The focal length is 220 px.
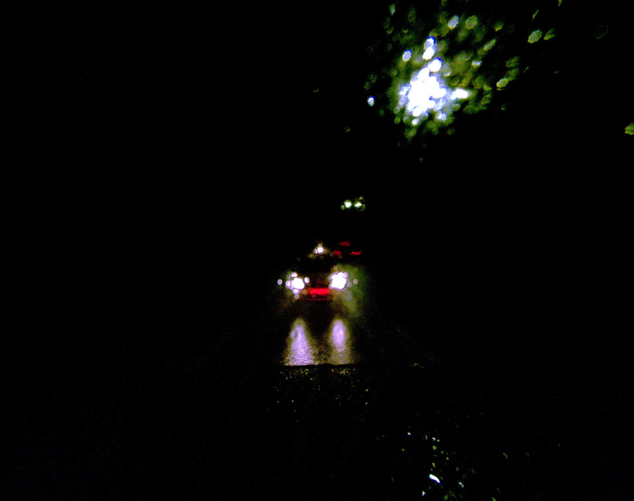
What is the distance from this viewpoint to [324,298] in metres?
6.08

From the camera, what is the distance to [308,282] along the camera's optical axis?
620 centimetres

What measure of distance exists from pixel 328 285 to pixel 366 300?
1.95 metres

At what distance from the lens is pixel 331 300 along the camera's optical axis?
238 inches

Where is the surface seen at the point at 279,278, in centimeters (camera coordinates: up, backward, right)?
(-167, -1453, -255)

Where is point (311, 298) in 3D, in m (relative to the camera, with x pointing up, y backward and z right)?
(-1.25, -6.06, -0.17)

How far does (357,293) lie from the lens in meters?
8.59

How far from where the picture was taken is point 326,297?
607 centimetres

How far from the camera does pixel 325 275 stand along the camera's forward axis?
6.77 metres

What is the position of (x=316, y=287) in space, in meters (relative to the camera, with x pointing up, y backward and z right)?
(-0.95, -6.18, -0.06)

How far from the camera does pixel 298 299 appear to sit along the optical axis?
6143 millimetres

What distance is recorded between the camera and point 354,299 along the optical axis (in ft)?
25.2

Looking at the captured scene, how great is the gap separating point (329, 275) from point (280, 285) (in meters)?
5.34

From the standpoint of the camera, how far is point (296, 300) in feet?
20.1
